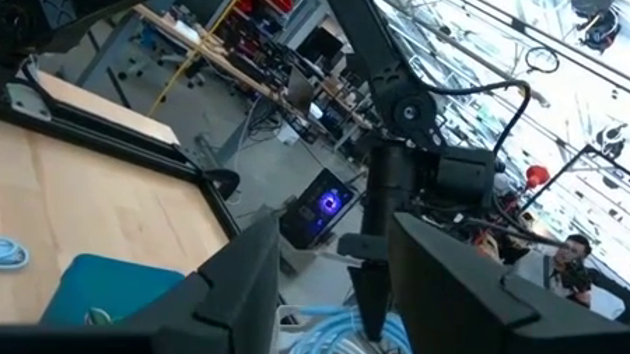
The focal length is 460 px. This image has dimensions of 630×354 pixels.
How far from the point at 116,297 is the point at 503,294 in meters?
0.404

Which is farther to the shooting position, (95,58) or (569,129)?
(569,129)

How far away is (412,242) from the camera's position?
3.50 inches

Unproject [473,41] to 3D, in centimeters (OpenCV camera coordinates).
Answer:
(166.1, -142.9, 476.2)

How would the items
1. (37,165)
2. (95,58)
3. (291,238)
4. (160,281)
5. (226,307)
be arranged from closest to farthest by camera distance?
(226,307) → (160,281) → (37,165) → (95,58) → (291,238)

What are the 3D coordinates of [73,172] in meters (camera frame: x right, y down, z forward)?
(-0.305, -0.005, 0.551)

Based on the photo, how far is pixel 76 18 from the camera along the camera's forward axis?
0.475 meters

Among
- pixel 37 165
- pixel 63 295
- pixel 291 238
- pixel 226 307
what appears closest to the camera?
pixel 226 307

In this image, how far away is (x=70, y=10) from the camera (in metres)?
0.471

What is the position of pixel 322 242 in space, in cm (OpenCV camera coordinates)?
(4.7, 44.6, 313.0)

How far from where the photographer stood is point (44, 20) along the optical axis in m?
0.464

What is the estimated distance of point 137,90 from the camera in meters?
3.347

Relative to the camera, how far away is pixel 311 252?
2950 mm

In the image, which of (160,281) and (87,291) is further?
(160,281)

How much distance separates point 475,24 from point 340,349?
4.817 metres

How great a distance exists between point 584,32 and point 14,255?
4.582m

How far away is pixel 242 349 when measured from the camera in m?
0.065

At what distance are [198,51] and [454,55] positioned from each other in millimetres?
3385

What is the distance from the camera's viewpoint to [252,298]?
0.229 ft

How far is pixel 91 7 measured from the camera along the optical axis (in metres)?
0.472

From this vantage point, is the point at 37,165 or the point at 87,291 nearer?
the point at 87,291

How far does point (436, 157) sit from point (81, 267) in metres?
0.368

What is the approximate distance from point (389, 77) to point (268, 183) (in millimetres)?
3101
